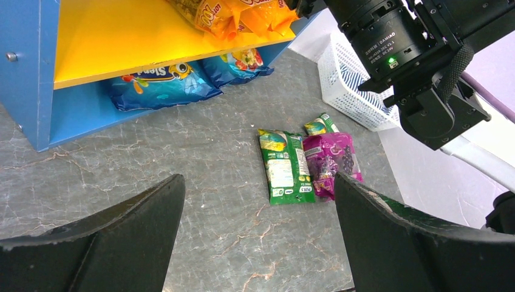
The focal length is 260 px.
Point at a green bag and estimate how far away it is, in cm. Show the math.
Position in the image: (290, 187)
Endpoints: (280, 130), (293, 202)
Apparent span = sqrt((293 - 280)^2 + (202 - 130)^2) = 73 px
True span ≈ 15.8 cm
Distance from the camera = focal length * true span / apparent span = 260 * 15.8 / 73 = 56.3 cm
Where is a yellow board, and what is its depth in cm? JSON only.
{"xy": [124, 36], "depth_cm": 30.7}
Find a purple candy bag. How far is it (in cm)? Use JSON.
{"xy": [328, 147], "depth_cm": 59.5}
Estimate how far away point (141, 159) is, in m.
0.40
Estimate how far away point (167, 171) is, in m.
0.42
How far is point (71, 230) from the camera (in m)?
0.07
